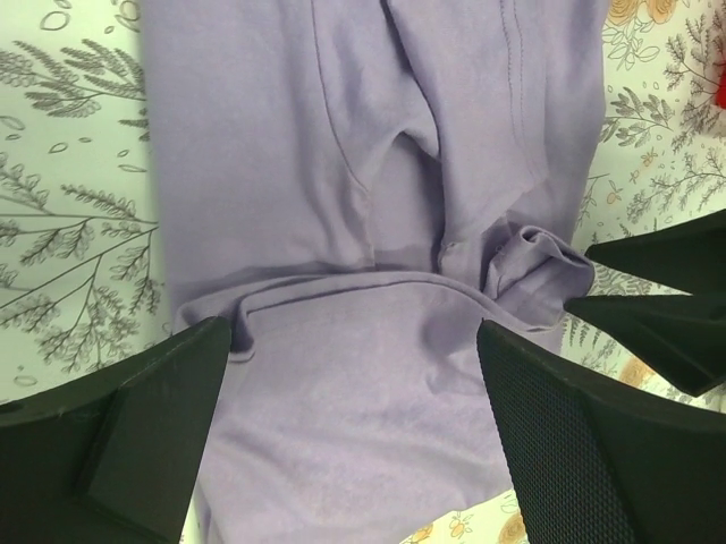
1. How far do the arm's fingertips sit from the purple cloth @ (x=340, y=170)? Report lengths in millimetres. Reply in plain English.
Straight-line range from the fingertips to the purple cloth: 71 mm.
